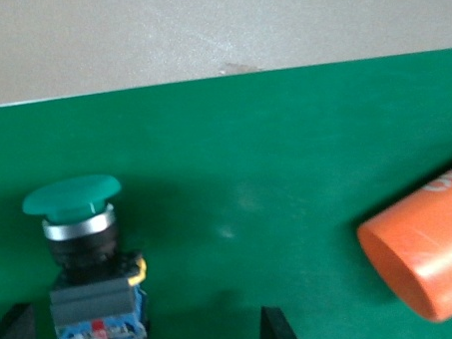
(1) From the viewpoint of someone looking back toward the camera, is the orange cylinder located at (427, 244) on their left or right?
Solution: left
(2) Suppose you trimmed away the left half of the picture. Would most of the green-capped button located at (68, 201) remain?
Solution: no
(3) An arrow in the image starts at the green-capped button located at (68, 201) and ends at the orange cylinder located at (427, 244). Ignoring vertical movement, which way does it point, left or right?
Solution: right
